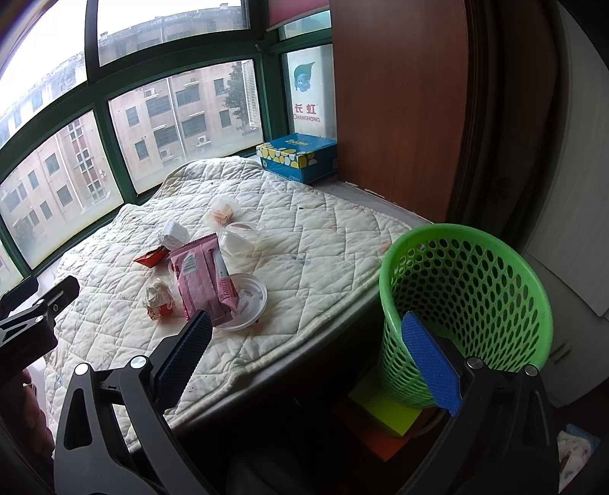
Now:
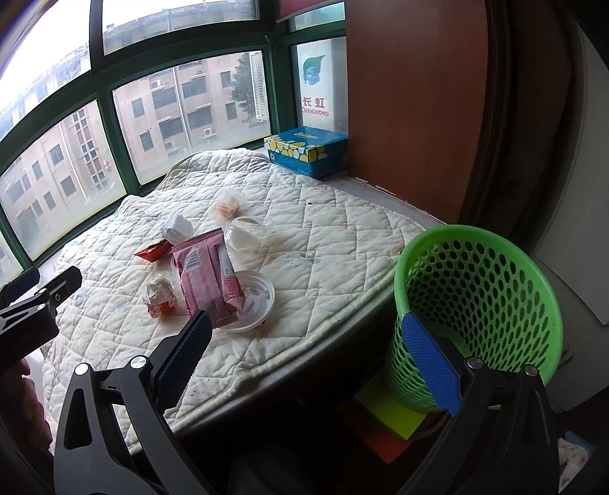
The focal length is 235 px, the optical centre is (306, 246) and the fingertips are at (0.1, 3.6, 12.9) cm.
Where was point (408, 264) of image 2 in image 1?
[394, 263]
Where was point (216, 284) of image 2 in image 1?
[212, 285]
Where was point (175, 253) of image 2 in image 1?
[172, 258]
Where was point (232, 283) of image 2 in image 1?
[226, 284]
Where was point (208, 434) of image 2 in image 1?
[206, 432]
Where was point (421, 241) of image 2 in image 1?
[406, 240]
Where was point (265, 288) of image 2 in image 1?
[258, 289]
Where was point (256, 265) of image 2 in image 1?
[250, 268]
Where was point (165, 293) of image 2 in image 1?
[164, 295]
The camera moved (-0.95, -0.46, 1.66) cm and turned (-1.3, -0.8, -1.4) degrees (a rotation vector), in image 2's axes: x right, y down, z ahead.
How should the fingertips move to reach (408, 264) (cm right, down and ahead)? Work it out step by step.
Same point in image 1: (394, 263)
Lens distortion: too large to triangulate
Depth by eye ≈ 26.6 cm
Right of the camera ≈ 12.4 cm
Down from the camera ≈ 2.2 cm
Offset = (right, down, depth) - fingertips = (12.4, 2.2, 26.6) - (0.1, 3.6, 12.9) = (12.3, -1.4, 13.7) cm
Would the fingertips close on that exact spot? no
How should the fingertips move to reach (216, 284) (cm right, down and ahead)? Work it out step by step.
Same point in image 1: (212, 285)
Lens distortion: small
Corrected for the turn = (212, 285) rotated by (1.3, 0.8, 1.4) degrees = (215, 277)
Shift in y = 277 - 284 = -7 px, too small to triangulate
Depth by eye ≈ 26.1 cm
Right of the camera ≈ -10.6 cm
Down from the camera ≈ 4.4 cm
Offset = (right, down, depth) - fingertips = (-10.6, 4.4, 26.1) - (0.1, 3.6, 12.9) = (-10.7, 0.8, 13.2) cm
Would the fingertips close on that exact spot? no
